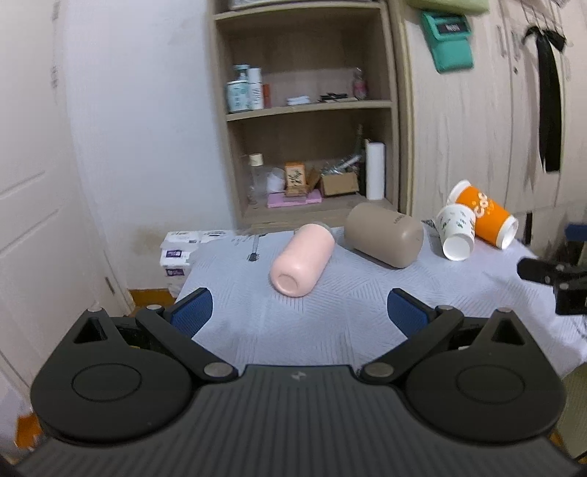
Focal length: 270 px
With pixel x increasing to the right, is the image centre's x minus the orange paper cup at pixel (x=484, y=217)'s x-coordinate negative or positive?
negative

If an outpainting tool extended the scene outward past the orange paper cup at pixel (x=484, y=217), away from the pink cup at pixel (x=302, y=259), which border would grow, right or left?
right

